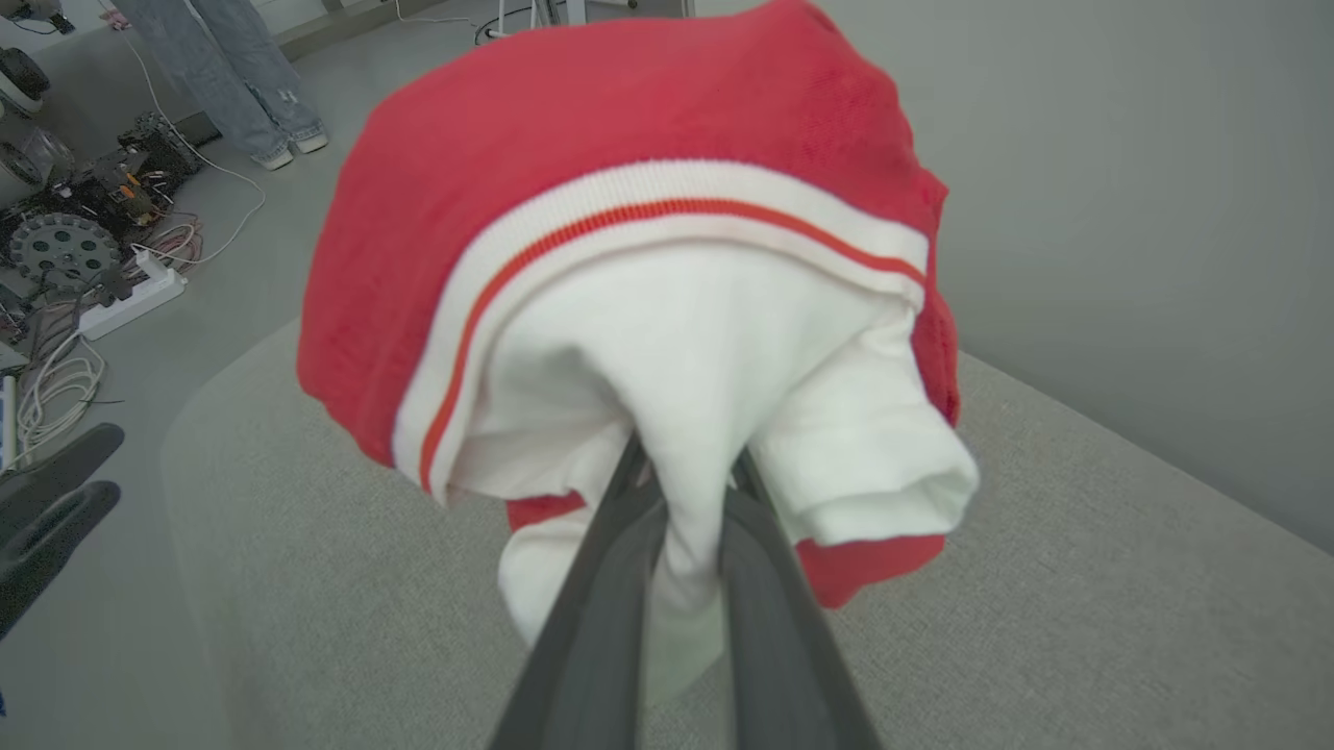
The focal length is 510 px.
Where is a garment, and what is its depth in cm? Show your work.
Pixel: (238, 76)
Edge pixels: (186, 91), (268, 32)
Span in the image = sqrt((268 - 186)^2 + (91 - 32)^2) = 101 px
Actual span: about 32.7 cm
Depth = focal length * actual span / span in the image = 510 * 32.7 / 101 = 165.1 cm
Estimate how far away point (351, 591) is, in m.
0.311
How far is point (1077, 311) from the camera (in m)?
0.457
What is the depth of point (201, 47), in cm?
151.5
